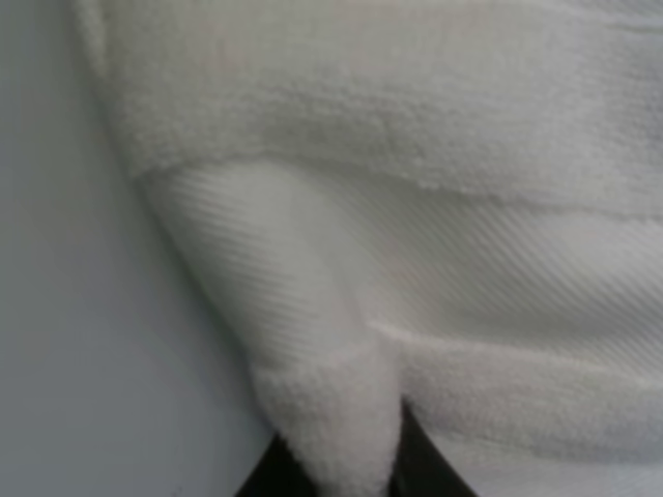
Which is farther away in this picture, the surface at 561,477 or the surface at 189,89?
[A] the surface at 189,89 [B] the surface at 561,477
[B] the surface at 561,477
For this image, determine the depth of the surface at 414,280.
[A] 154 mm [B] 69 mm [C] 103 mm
[C] 103 mm
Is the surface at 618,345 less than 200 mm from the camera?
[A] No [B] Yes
[B] Yes
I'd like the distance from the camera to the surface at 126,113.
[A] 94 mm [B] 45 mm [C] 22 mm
[A] 94 mm
